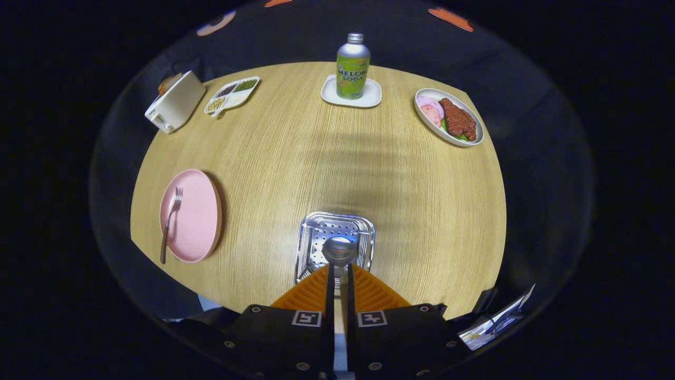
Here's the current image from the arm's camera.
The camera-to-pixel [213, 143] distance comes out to 30.1 cm.
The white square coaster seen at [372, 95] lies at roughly 32.8 cm from the camera.
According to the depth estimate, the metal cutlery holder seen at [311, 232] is 24.5 cm from the camera.
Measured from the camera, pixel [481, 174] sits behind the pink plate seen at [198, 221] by 4.0 cm.
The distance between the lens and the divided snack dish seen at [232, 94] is 32.4 cm.
